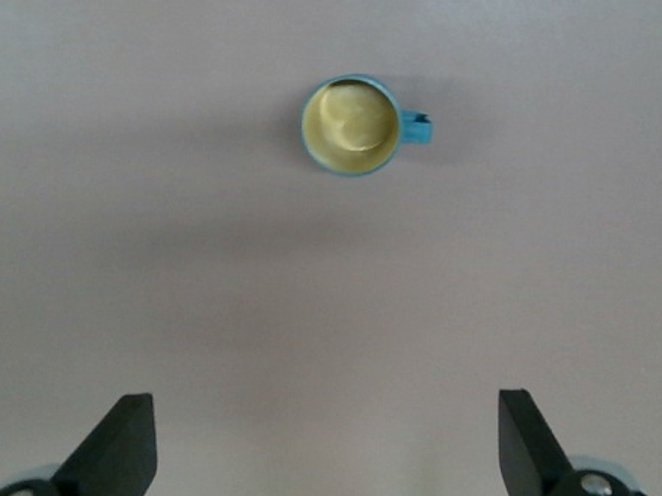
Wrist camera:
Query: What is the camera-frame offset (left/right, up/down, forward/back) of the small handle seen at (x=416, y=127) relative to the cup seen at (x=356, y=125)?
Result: 5.4 cm right; 0.5 cm down; 3.2 cm back
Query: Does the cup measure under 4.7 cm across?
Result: no
